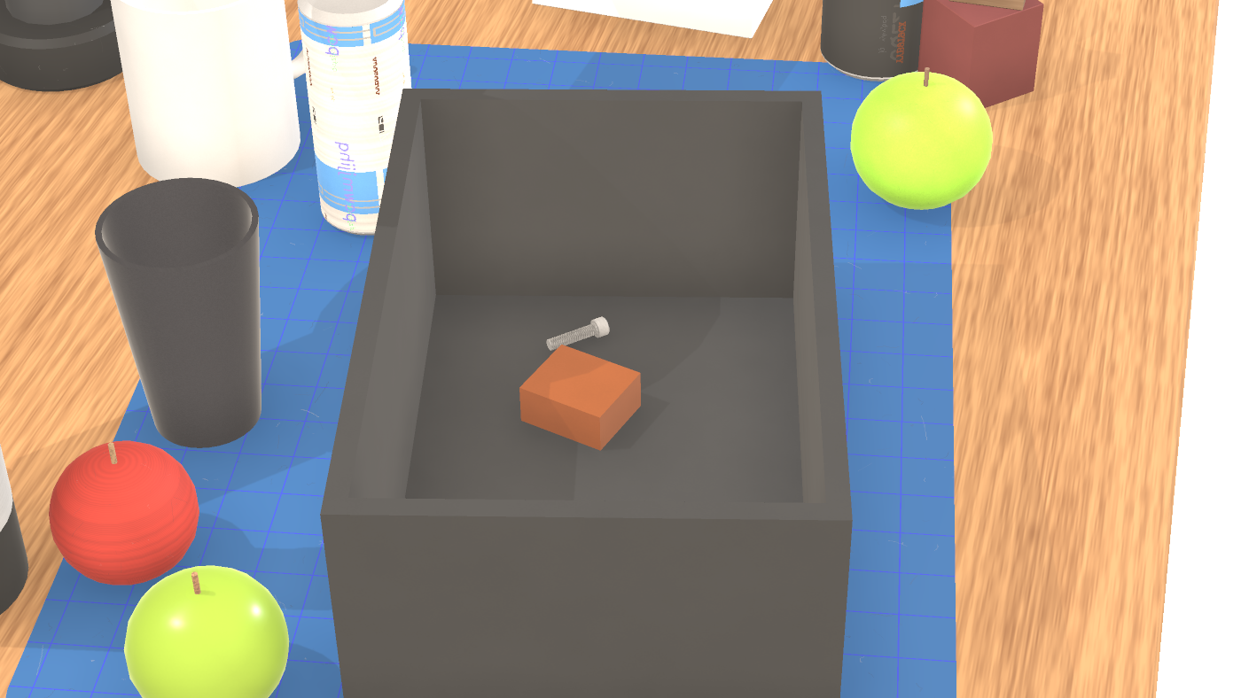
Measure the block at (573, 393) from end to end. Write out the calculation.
True size ≈ 5.1 cm
Opposite edges: (530, 377), (631, 415)
Size in pixels = √((631 - 530)² + (415 - 377)²) = 108 px
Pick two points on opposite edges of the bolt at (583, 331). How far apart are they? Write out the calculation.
True size ≈ 3.2 cm
Opposite edges: (547, 344), (607, 324)
Size in pixels = √((607 - 547)² + (344 - 324)²) = 63 px
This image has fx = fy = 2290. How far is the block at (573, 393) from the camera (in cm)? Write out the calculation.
Depth = focal length × true size / size in pixels = 2290 × 5.1 / 108 = 108.1 cm
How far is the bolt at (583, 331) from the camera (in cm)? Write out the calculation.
Depth = focal length × true size / size in pixels = 2290 × 3.2 / 63 = 116.3 cm
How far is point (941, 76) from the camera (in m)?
1.20
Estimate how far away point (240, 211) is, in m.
1.05
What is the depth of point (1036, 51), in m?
1.29
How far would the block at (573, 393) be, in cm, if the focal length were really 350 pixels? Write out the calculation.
Depth = focal length × true size / size in pixels = 350 × 5.1 / 108 = 16.5 cm
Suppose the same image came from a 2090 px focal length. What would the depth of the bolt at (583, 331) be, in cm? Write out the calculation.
Depth = focal length × true size / size in pixels = 2090 × 3.2 / 63 = 106.2 cm
